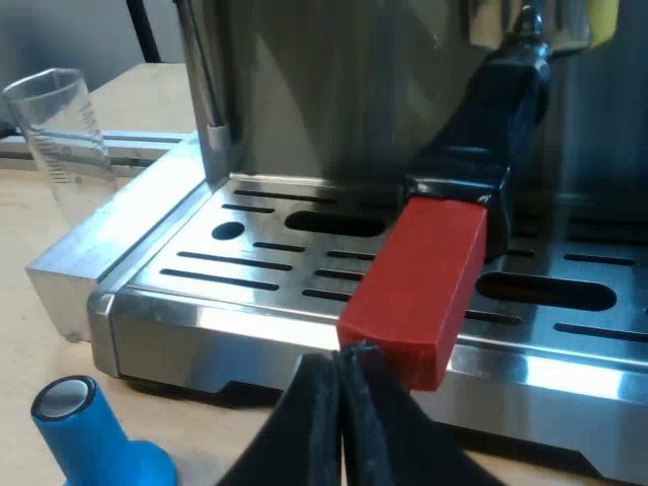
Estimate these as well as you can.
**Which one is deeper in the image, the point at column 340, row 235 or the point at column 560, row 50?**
point at column 340, row 235

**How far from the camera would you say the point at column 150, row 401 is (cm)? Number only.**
31.8

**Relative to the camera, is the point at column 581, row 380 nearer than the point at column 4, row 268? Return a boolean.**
true

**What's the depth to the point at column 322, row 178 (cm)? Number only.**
36.4

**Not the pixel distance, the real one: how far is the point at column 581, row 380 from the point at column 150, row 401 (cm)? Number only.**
20.8

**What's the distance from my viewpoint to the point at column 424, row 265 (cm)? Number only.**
13.8

